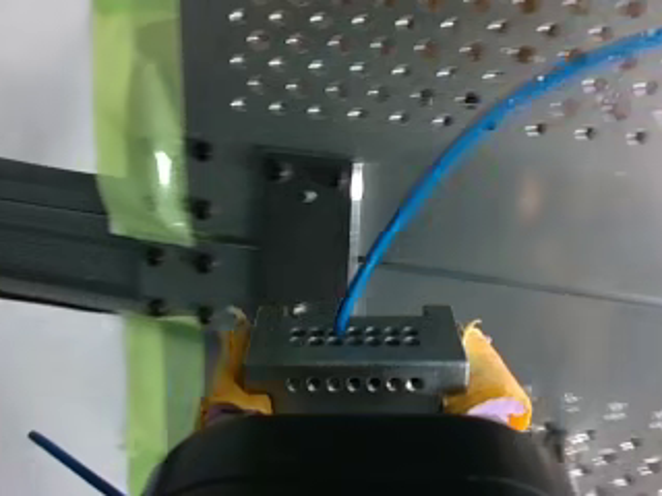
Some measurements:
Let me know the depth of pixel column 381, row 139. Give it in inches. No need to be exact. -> 11 inches
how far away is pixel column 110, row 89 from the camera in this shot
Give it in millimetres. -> 324 millimetres
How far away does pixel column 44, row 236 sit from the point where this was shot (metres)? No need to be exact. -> 0.37 metres
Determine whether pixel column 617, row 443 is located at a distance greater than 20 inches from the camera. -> no
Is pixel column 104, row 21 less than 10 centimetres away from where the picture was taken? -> no
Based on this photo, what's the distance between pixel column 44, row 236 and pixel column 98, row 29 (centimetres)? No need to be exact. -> 13 centimetres
